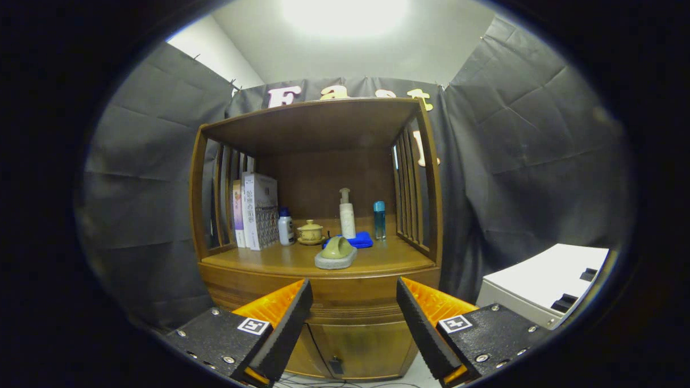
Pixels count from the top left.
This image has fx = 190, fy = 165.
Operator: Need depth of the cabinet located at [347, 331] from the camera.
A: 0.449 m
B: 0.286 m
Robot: B
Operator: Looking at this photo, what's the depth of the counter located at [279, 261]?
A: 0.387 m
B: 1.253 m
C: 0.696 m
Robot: A
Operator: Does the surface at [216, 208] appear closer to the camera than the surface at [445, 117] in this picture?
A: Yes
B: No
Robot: A
